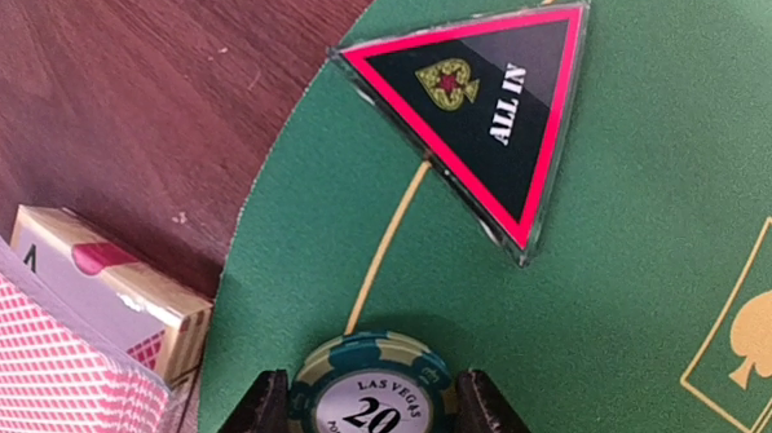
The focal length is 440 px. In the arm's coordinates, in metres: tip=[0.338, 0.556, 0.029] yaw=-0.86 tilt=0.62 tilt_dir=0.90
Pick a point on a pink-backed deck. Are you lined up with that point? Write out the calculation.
Pink-backed deck: at (42, 371)
Going straight down, the gripper lands at: (371, 396)
Error right in the picture ~ -0.074 m
Error up in the picture ~ 0.003 m
Picture right, in the arm's axes = (cos(yaw), sin(yaw)) = (cos(-0.86), sin(-0.86)) = (0.652, -0.758)
Picture up, in the arm's axes = (-sin(yaw), cos(yaw)) = (0.758, 0.652)
Move = error right * picture right + error up * picture up = -0.074 * (0.652, -0.758) + 0.003 * (0.758, 0.652) = (-0.046, 0.058) m
Target = tip + move = (0.338, 0.556) + (-0.046, 0.058) = (0.292, 0.614) m
Length of the move = sqrt((-0.046)**2 + 0.058**2) = 0.074 m
Lined up (within 0.02 m)? 0.074 >= 0.02, so no
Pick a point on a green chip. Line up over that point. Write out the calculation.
Green chip: at (371, 407)
Going straight down, the gripper lands at: (371, 396)
Error right in the picture ~ 0.001 m
Error up in the picture ~ -0.002 m
Picture right, in the arm's axes = (cos(yaw), sin(yaw)) = (cos(-0.86), sin(-0.86)) = (0.652, -0.758)
Picture up, in the arm's axes = (-sin(yaw), cos(yaw)) = (0.758, 0.652)
Move = error right * picture right + error up * picture up = 0.001 * (0.652, -0.758) + (-0.002) * (0.758, 0.652) = (-0.001, -0.002) m
Target = tip + move = (0.338, 0.556) + (-0.001, -0.002) = (0.337, 0.554) m
Length of the move = sqrt((-0.001)**2 + (-0.002)**2) = 0.002 m
Lined up before the move (within 0.02 m)? 0.002 < 0.02, so yes
